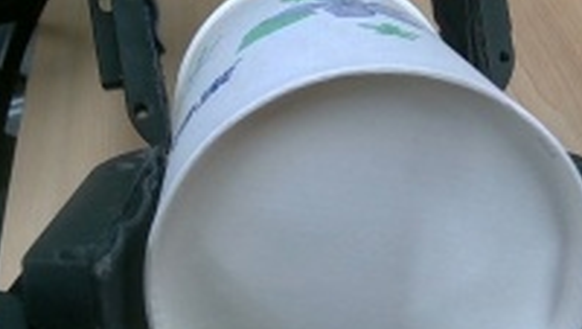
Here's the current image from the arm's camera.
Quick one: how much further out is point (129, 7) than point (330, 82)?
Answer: 7.7 centimeters
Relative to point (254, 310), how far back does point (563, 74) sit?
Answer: 20.7 centimeters
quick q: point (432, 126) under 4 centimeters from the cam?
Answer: No
